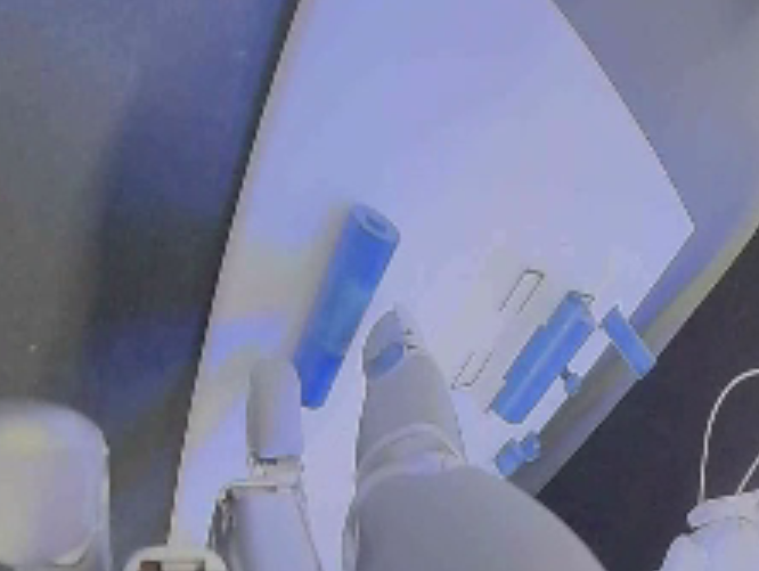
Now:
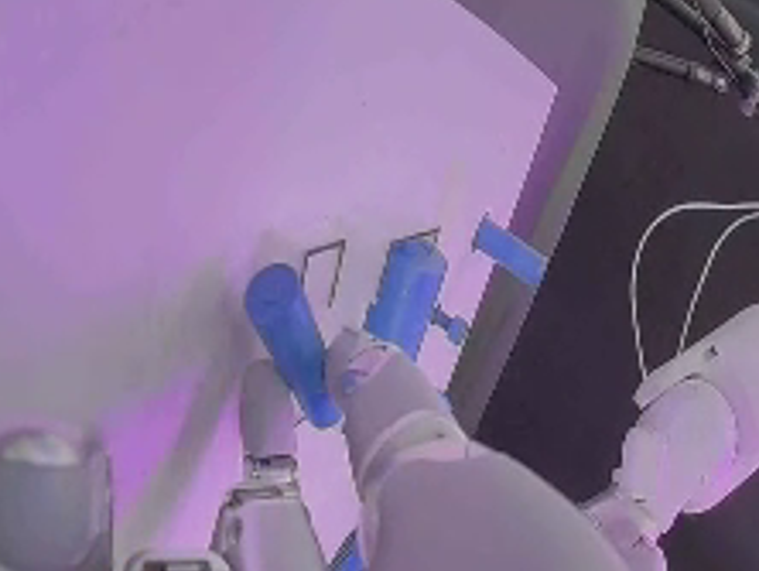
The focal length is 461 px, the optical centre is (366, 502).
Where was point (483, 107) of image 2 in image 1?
[642, 223]
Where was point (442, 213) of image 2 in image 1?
[598, 286]
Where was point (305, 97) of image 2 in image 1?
[559, 173]
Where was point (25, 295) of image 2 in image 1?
[406, 198]
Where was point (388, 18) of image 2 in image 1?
[613, 143]
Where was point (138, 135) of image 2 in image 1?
[488, 150]
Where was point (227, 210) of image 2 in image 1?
[499, 217]
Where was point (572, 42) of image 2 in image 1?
[716, 195]
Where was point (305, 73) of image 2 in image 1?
[564, 159]
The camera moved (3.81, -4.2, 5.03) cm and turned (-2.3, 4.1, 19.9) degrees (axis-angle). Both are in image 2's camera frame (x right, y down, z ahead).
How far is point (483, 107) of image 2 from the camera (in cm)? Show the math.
In image 1: (642, 223)
Lens distortion: too large to triangulate
Depth by eye ≈ 18.3 cm
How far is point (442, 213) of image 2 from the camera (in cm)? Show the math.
In image 1: (598, 286)
Lens distortion: too large to triangulate
Depth by eye ≈ 20.2 cm
